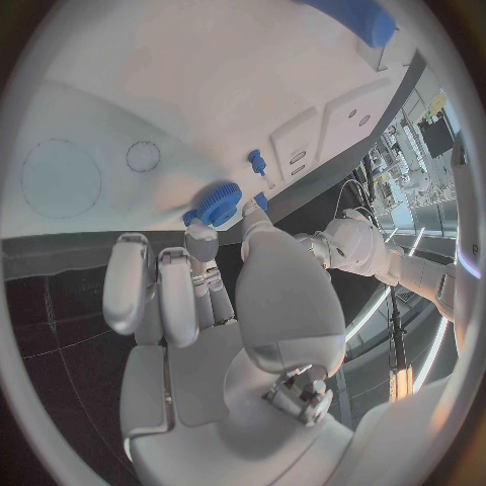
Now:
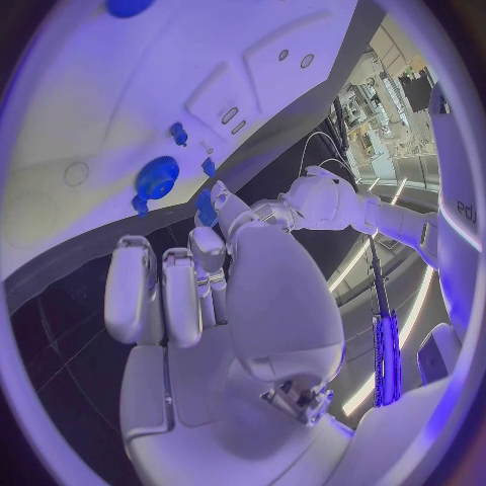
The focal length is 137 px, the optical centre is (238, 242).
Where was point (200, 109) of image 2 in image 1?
[282, 145]
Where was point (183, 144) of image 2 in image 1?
[261, 172]
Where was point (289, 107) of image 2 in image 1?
[335, 158]
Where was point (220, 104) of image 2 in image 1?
[296, 145]
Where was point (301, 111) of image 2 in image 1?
[342, 162]
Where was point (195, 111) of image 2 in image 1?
[278, 146]
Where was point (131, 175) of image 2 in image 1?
[194, 187]
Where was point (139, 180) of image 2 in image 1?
[199, 197]
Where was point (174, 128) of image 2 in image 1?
[253, 154]
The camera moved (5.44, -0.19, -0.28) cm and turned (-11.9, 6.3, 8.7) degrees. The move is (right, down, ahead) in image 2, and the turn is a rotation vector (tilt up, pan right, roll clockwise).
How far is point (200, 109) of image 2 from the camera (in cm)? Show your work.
Match in image 1: (282, 145)
Lens distortion: too large to triangulate
Depth by eye ≈ 10.8 cm
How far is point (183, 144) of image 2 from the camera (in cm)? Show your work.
Match in image 1: (261, 172)
Lens distortion: too large to triangulate
Depth by eye ≈ 11.9 cm
